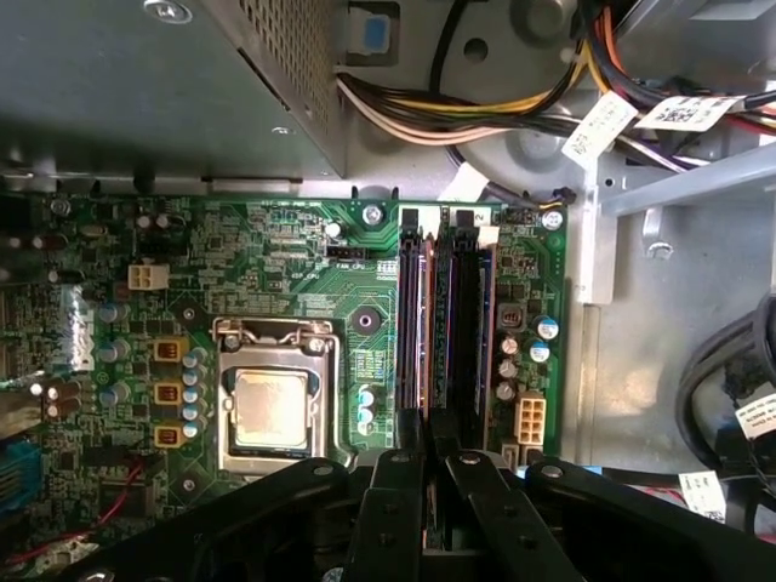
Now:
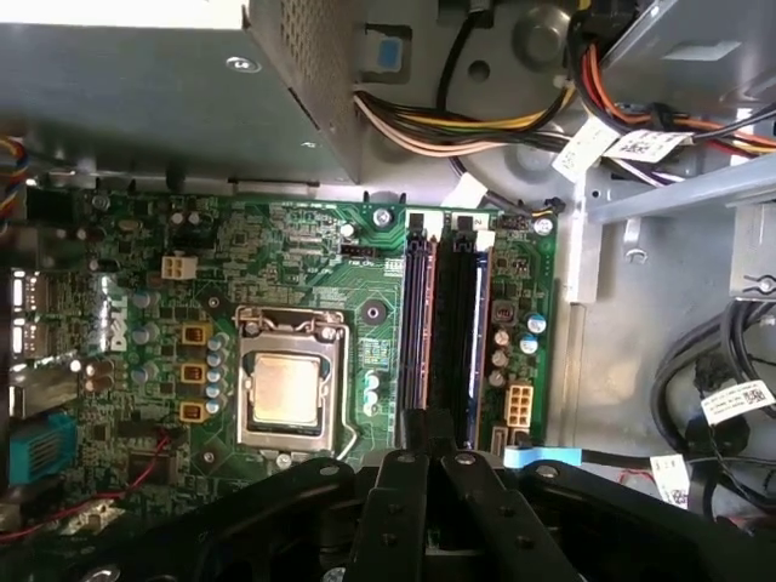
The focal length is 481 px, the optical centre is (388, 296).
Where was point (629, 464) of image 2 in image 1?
[655, 483]
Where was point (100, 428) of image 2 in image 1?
[67, 456]
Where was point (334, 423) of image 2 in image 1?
[325, 445]
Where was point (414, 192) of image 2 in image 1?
[407, 186]
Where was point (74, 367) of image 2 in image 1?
[35, 391]
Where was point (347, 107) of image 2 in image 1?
[328, 91]
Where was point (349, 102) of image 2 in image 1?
[331, 86]
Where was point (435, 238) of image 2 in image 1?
[432, 236]
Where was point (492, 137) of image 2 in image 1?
[493, 122]
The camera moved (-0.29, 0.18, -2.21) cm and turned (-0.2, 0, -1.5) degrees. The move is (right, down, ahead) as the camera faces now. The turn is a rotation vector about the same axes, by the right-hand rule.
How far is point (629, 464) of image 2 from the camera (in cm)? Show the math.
Match in image 1: (655, 483)
Lens distortion: small
With the camera's turn undone = (655, 483) rotated by (0.2, 0, 1.5) degrees = (650, 488)
Shift in y = 488 − 464 = 24 px
Pixels from centre = 488 − 296 = 192 px
Depth = (focal length × move down − pixels from centre × move ahead) ÷ shift = (481 × 0.18 − 192 × (-2.21)) ÷ 24 = (86.58 − (-424.32)) ÷ 24 = 510.9 ÷ 24 = 21.3 cm
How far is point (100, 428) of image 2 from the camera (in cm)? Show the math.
Match in image 1: (67, 456)
Lens distortion: small
With the camera's turn undone = (67, 456) rotated by (0.2, 0, 1.5) degrees = (63, 446)
Shift in x = 63 − 100 = -37 px
Pixels from centre = 63 − 388 = -325 px
Depth = (focal length × move right − pixels from centre × move ahead) ÷ shift = (481 × (-0.29) − (-325) × (-2.21)) ÷ (-37) = (-139.49 − 718.25) ÷ (-37) = -857.74 ÷ (-37) = 23.2 cm
